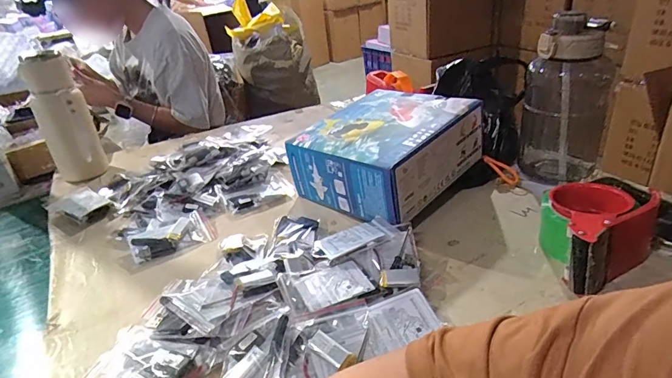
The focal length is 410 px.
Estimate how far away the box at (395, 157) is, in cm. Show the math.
Endpoints: (287, 155), (482, 155)
Real size ≈ 29.2 cm
Apparent size = 482 − 287 = 195 px
Depth = focal length × real size / apparent size = 410 × 29.2 / 195 = 61.4 cm
